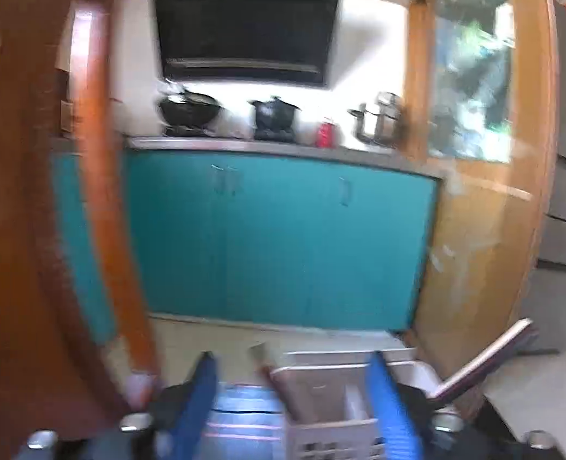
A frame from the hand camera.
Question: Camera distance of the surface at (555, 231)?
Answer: 1.13 metres.

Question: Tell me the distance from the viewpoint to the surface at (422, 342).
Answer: 1.25 metres.

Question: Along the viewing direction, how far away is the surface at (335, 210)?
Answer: 1.28 metres.

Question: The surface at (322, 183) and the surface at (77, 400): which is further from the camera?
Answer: The surface at (322, 183).

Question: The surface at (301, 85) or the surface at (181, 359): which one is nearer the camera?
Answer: The surface at (181, 359).

